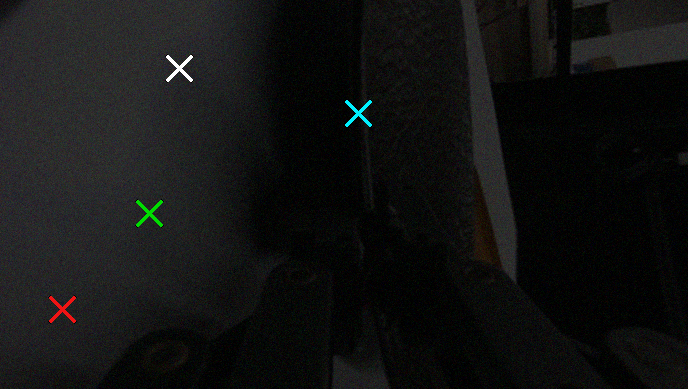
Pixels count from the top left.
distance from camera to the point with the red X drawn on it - 2.6 inches
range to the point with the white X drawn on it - 3.4 inches
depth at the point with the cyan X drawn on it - 3.7 inches
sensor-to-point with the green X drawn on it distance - 3.2 inches
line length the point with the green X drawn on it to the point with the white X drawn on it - 1.3 inches
